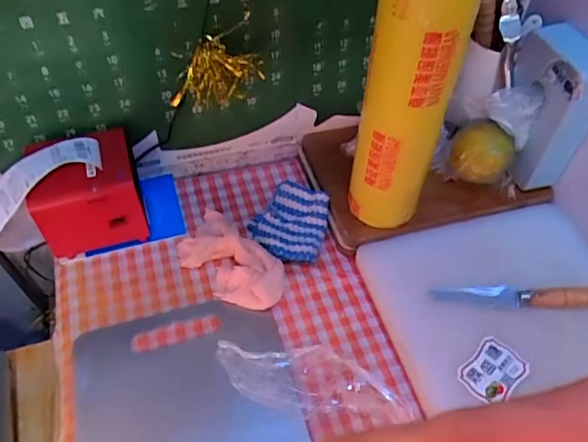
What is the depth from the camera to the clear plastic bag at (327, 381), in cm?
57.8
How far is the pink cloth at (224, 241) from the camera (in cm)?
66.9
